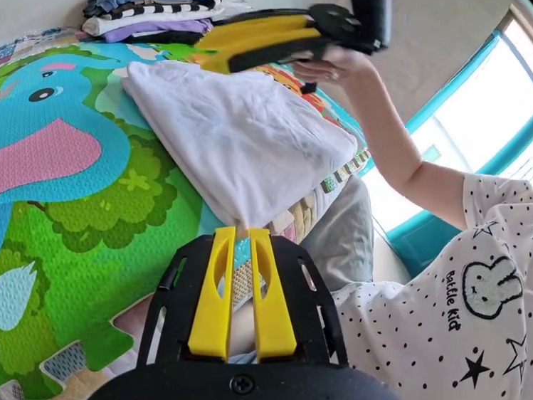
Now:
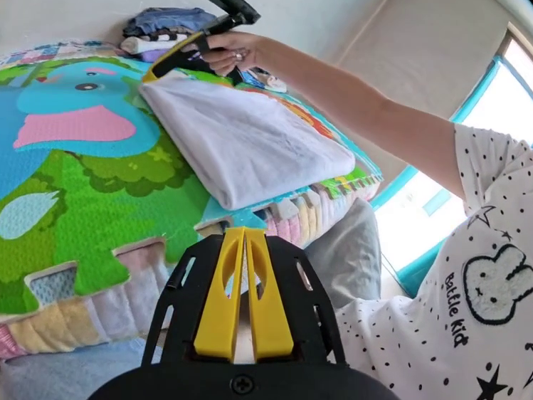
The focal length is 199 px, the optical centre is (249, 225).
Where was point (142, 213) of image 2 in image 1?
[129, 269]
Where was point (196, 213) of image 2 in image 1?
hidden
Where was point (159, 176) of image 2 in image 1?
[137, 212]
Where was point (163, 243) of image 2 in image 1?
hidden
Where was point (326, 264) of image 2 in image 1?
[319, 246]
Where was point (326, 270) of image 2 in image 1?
[320, 252]
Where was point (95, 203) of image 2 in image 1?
[75, 268]
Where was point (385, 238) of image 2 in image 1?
[375, 200]
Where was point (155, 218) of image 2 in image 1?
[143, 271]
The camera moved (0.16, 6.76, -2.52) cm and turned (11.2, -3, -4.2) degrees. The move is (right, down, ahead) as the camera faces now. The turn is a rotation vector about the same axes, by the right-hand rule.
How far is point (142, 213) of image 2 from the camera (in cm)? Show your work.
In image 1: (129, 269)
Lens distortion: too large to triangulate
Estimated depth ≈ 16.5 cm
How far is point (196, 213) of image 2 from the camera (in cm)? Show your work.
In image 1: hidden, so can't triangulate
Estimated depth ≈ 19.5 cm
